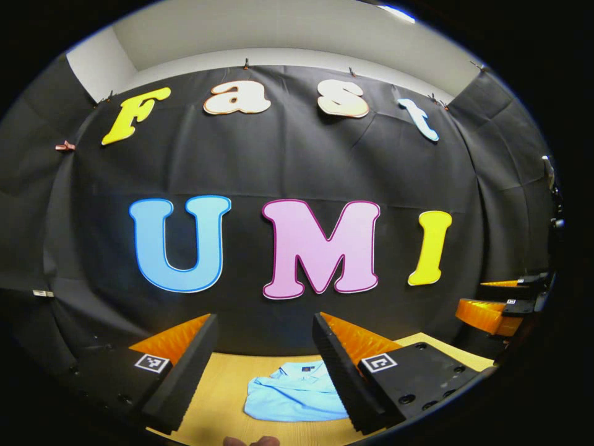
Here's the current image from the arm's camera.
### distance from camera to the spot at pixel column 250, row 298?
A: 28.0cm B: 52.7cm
B: 52.7cm

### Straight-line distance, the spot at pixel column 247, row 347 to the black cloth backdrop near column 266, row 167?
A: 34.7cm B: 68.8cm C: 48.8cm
B: 68.8cm

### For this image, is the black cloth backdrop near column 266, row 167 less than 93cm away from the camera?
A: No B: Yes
B: Yes

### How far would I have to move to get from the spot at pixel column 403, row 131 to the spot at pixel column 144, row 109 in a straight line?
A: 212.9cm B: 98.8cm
B: 98.8cm

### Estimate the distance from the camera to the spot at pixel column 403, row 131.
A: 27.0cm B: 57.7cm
B: 57.7cm

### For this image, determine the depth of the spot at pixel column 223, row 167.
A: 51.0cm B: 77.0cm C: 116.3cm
A: 51.0cm

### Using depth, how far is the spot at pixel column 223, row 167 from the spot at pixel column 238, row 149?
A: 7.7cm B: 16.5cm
A: 7.7cm

